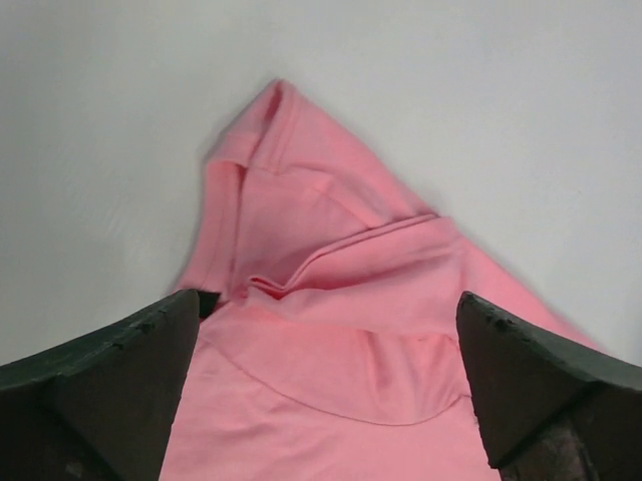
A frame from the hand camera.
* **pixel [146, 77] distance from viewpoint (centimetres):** 23.5
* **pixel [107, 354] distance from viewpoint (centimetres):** 9.1
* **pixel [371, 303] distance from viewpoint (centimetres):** 25.9
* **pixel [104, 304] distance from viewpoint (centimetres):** 22.8
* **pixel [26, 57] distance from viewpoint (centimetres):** 21.3
